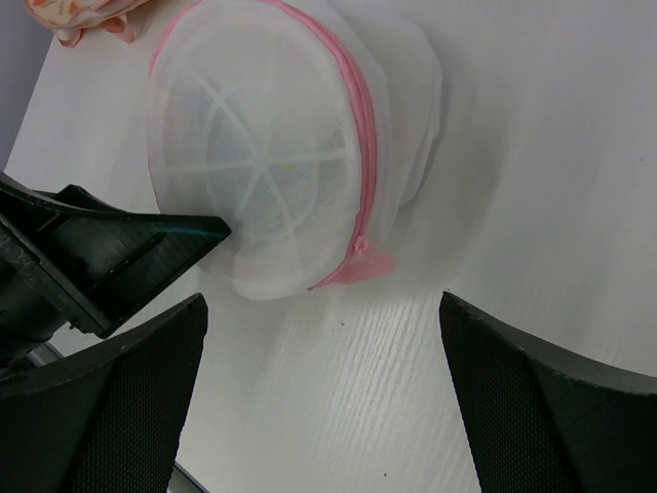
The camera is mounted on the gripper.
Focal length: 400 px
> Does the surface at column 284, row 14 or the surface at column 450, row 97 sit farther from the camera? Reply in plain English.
Comparing the surface at column 284, row 14 with the surface at column 450, row 97, the object at greater depth is the surface at column 450, row 97.
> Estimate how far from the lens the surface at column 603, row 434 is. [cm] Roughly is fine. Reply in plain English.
Seen from the camera, the surface at column 603, row 434 lies at a depth of 6 cm.
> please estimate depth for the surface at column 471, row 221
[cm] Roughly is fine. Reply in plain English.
In this image, the depth of the surface at column 471, row 221 is roughly 25 cm.
